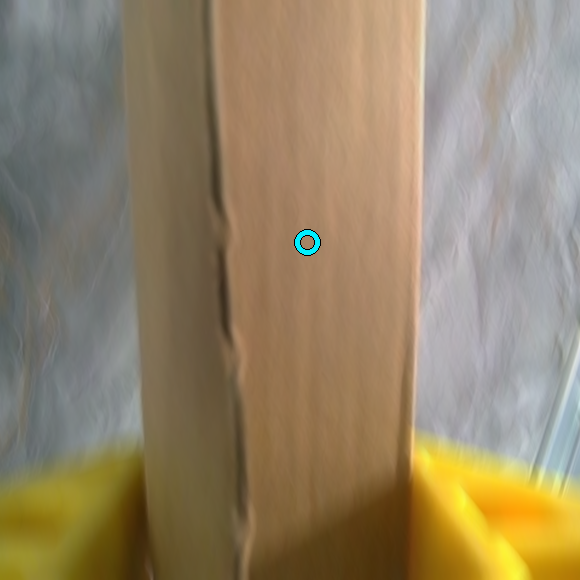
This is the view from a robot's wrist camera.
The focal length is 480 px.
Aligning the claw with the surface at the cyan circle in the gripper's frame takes zero inches right and two inches up.
